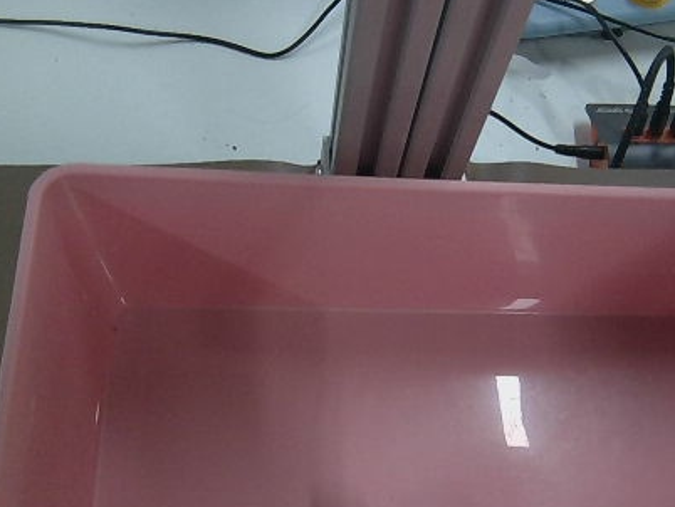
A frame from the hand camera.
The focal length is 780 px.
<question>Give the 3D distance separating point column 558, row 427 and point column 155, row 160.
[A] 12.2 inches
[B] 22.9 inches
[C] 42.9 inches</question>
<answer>A</answer>
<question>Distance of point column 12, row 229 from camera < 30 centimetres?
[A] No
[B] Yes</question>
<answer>A</answer>
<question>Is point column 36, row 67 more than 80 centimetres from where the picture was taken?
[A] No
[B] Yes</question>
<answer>A</answer>
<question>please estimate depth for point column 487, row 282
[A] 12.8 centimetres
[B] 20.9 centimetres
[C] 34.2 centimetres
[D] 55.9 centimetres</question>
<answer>C</answer>
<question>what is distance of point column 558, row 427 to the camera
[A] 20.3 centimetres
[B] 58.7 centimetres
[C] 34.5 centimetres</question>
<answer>C</answer>
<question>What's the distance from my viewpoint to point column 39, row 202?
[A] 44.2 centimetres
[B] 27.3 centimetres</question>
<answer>B</answer>
